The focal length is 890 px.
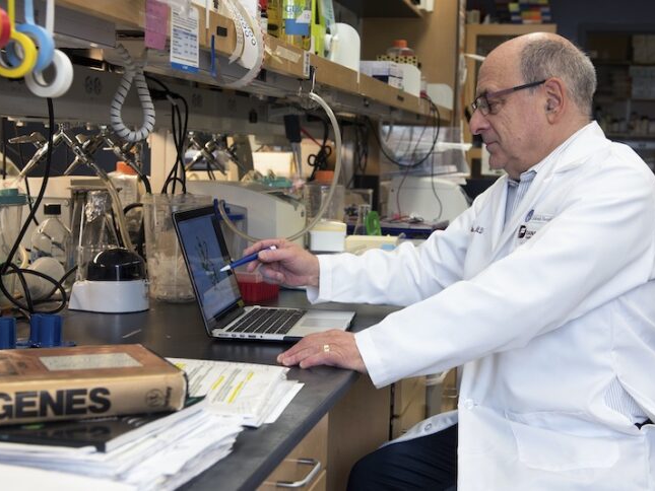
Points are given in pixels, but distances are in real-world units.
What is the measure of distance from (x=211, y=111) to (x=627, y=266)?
1492 millimetres

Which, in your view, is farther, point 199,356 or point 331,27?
point 331,27

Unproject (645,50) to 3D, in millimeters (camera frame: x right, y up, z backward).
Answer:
(3291, 2024, -9325)

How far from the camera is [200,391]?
1.28 metres

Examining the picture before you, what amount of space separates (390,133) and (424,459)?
2.82m

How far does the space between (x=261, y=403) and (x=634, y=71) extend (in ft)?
29.4

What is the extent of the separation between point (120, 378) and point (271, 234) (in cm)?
148

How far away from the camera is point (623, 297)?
1734 millimetres

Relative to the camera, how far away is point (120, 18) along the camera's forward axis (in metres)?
1.17

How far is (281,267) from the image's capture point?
207cm

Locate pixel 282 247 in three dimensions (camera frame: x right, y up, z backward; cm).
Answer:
(-10, 0, -203)

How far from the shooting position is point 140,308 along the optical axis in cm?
201

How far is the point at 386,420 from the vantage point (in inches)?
91.2

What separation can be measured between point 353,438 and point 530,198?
661mm

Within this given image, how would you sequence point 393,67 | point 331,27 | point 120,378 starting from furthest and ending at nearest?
point 393,67 → point 331,27 → point 120,378

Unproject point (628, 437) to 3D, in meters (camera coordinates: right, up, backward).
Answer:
(0.56, -0.36, -1.67)

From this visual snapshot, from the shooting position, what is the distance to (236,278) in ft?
6.86

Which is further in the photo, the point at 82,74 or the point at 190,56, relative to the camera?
the point at 82,74

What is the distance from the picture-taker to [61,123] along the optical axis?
7.18 ft

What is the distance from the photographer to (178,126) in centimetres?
263

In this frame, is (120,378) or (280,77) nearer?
(120,378)

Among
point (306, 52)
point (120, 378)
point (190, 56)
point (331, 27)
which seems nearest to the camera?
point (120, 378)

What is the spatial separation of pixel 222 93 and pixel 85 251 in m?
0.92
